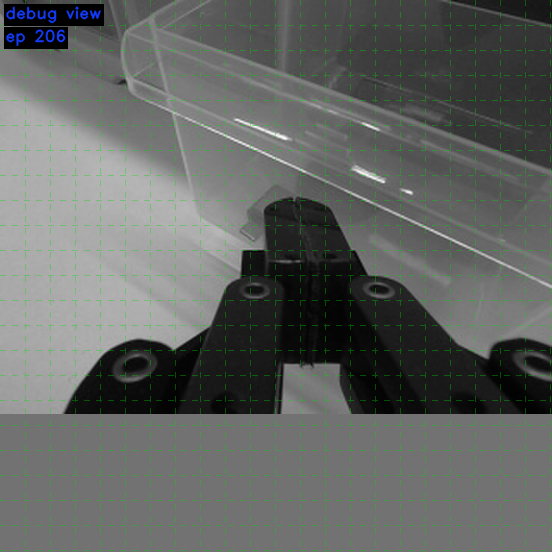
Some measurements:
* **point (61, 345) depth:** 14.3cm
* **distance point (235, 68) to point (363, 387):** 7.0cm
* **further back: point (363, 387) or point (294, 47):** Point (294, 47)
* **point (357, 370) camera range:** 7.3cm
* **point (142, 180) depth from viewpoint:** 20.0cm
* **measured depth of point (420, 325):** 6.3cm
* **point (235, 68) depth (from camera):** 8.2cm
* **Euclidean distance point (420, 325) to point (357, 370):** 1.8cm
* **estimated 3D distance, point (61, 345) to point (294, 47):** 15.6cm
